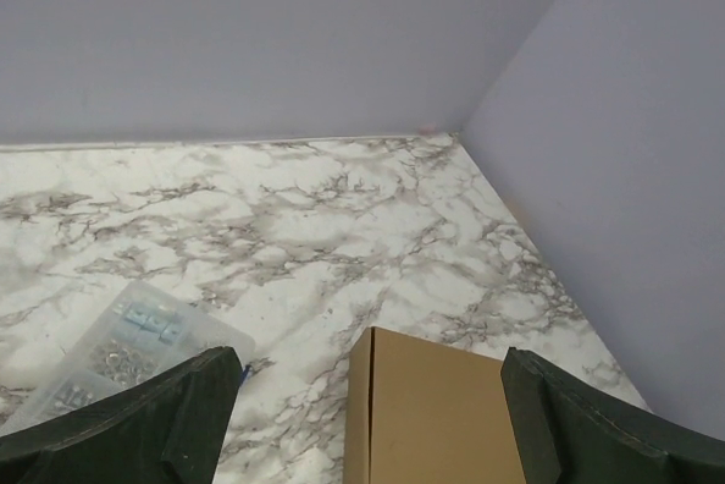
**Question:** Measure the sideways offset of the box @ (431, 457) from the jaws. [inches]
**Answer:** right 1.9 in

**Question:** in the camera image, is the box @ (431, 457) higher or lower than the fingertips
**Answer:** lower

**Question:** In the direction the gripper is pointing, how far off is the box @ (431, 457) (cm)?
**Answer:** about 10.6 cm

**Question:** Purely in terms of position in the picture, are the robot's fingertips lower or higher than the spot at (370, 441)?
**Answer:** higher

